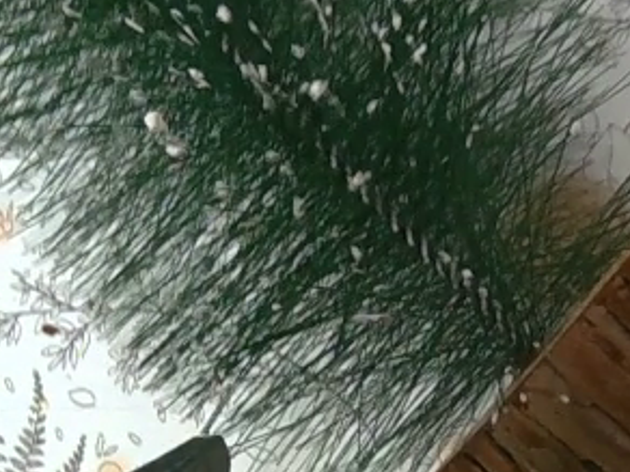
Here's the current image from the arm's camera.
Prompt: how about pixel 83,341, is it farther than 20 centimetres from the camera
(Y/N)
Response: Y

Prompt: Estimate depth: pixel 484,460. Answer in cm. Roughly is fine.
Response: It's about 14 centimetres away.

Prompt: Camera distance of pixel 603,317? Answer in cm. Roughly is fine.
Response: 14 centimetres.

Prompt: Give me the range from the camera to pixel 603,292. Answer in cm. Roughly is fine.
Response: It's about 14 centimetres away.

